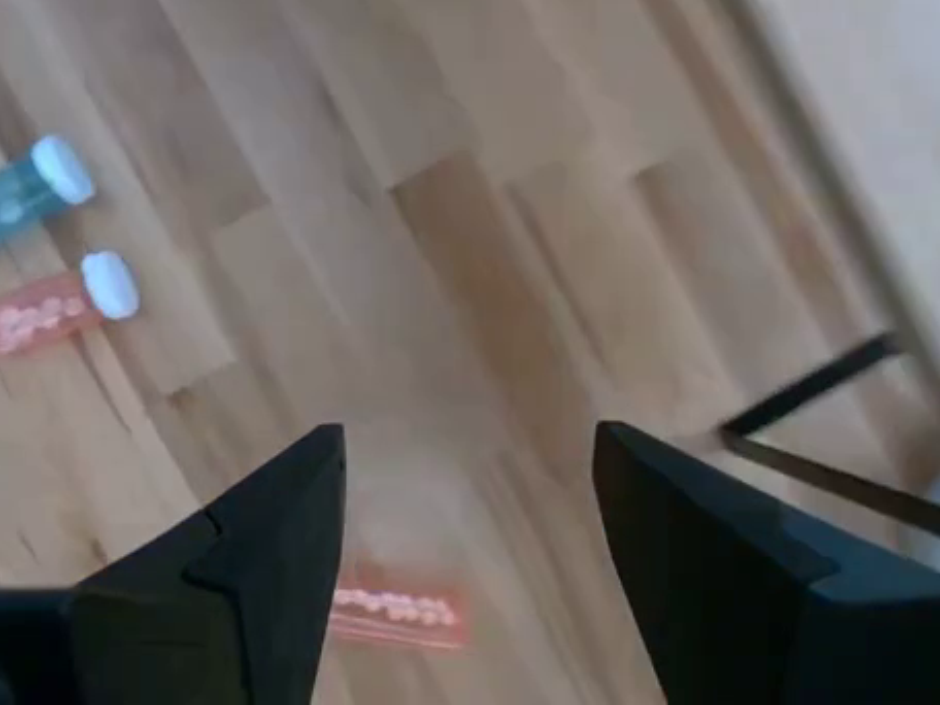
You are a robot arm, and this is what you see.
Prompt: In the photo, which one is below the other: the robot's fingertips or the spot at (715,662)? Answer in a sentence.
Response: The spot at (715,662) appears below the robot's fingertips in the photo.

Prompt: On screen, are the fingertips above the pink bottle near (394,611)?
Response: Yes.

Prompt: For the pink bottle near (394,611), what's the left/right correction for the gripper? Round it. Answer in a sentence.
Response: Measured sideways from the fingers, the position of the pink bottle near (394,611) is 0.02 meters to the left.

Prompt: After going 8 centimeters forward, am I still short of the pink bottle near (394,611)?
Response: yes

